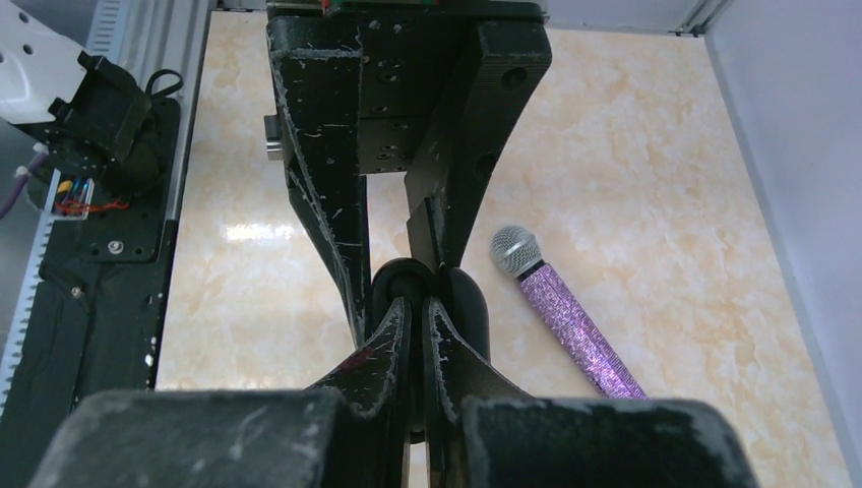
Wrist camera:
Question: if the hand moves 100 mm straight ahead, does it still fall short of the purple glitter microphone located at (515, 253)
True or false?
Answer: true

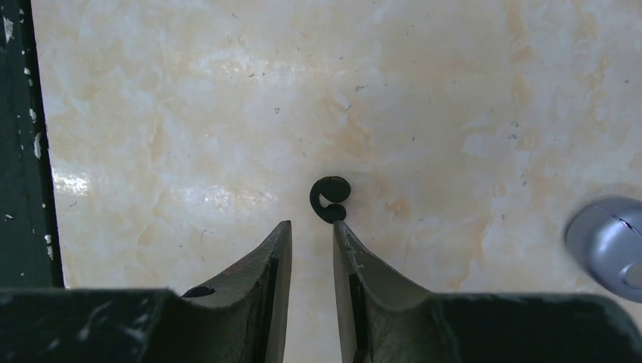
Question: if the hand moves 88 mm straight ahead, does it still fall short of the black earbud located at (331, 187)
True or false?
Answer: false

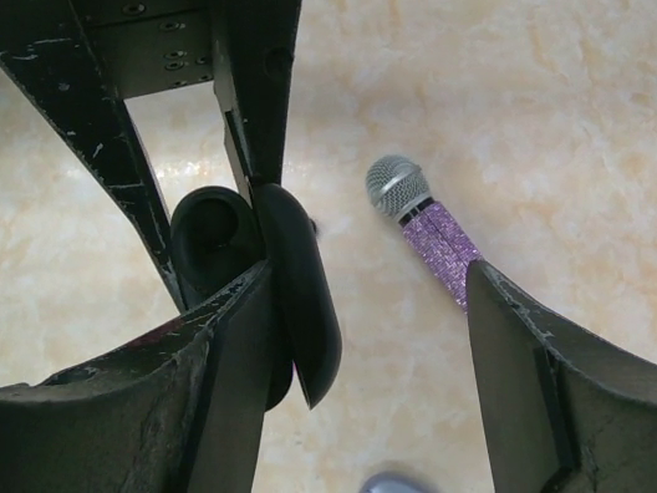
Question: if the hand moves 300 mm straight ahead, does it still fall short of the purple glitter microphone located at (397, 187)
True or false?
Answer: false

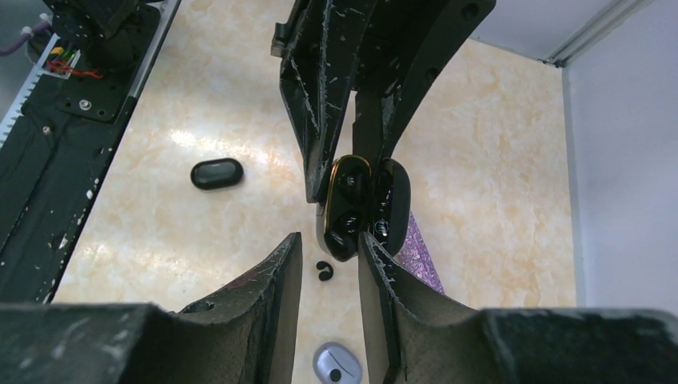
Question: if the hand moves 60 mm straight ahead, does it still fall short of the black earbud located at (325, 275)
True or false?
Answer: true

